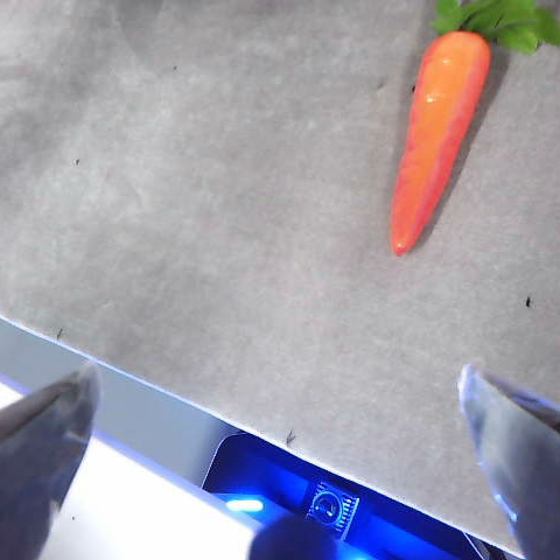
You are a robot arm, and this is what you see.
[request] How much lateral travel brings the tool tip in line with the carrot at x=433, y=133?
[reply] I need to move sideways to line up with the carrot at x=433, y=133, and the move is 3.6 inches to the right.
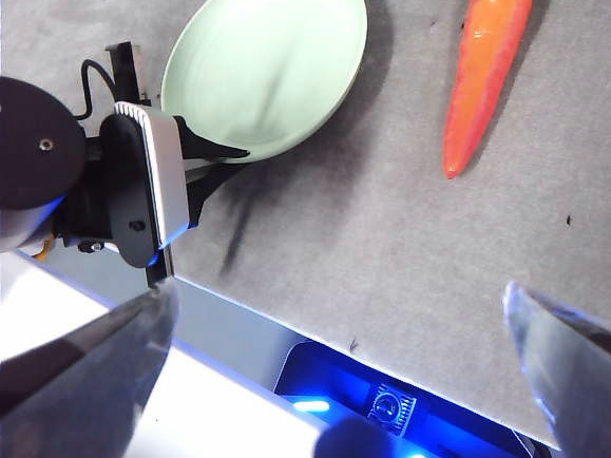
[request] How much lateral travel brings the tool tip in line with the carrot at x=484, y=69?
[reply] I need to move sideways to line up with the carrot at x=484, y=69, and the move is 3.6 inches to the right.
